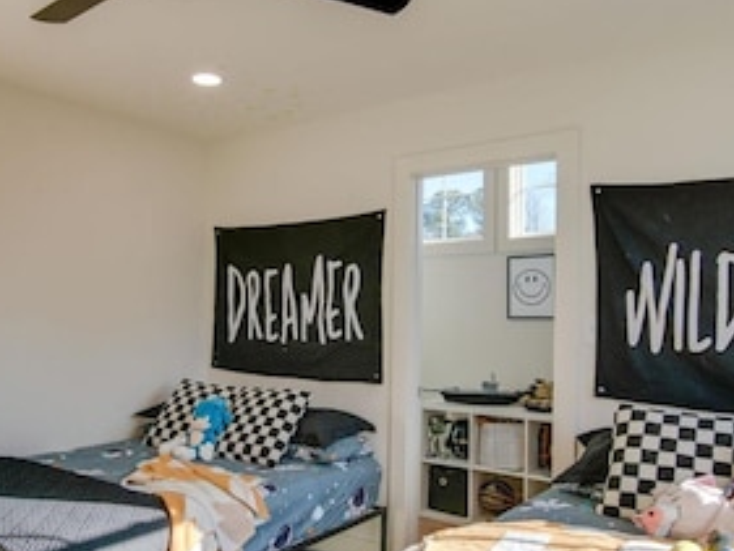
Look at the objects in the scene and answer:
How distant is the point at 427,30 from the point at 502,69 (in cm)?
58

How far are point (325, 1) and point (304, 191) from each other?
152cm

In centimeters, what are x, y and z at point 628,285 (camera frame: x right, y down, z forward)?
(106, 6, 291)

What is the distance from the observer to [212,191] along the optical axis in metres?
4.29

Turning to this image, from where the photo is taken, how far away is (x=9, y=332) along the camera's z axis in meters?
3.13

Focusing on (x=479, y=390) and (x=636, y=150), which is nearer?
(x=636, y=150)

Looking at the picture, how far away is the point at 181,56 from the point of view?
294cm

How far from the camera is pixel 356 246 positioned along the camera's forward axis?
3.65 metres

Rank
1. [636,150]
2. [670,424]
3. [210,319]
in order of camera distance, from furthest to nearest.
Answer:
1. [210,319]
2. [636,150]
3. [670,424]

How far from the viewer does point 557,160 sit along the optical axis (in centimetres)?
316

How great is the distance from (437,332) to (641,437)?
241 cm

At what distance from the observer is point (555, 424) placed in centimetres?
304

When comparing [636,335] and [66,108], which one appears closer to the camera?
[636,335]

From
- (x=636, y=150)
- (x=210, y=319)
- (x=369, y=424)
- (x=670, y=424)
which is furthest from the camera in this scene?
(x=210, y=319)

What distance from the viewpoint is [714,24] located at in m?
2.82

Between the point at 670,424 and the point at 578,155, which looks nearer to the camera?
the point at 670,424

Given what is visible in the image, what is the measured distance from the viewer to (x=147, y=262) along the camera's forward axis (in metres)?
3.89

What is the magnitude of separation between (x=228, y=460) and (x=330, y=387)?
0.75 metres

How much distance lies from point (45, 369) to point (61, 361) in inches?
3.9

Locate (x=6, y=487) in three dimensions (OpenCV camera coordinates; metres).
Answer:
(-1.45, 0.85, 2.48)

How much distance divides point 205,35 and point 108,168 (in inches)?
50.2

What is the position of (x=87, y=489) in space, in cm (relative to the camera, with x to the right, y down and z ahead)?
(-111, 85, 249)

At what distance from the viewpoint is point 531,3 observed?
8.49 feet
